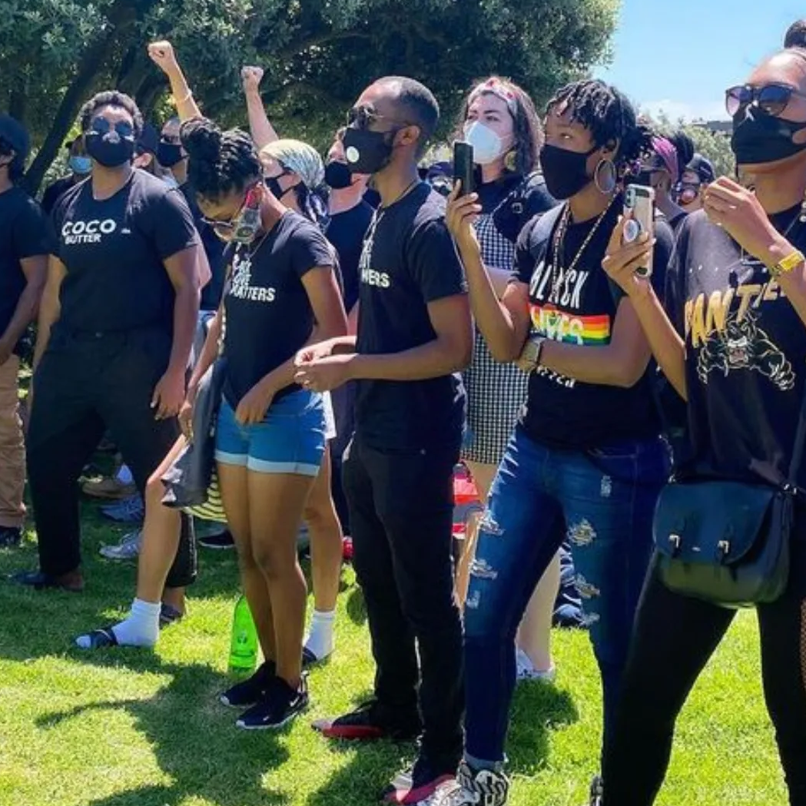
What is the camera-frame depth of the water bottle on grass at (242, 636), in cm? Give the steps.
Edge pixels: (243, 597), (242, 674)
Real size across the view: about 31.5 cm
Size in pixels = sqrt((243 - 242)^2 + (674 - 597)^2) = 77 px
Focal length: about 1250 px
Distance from the camera = focal length * real size / size in pixels = 1250 * 31.5 / 77 = 511.4 cm
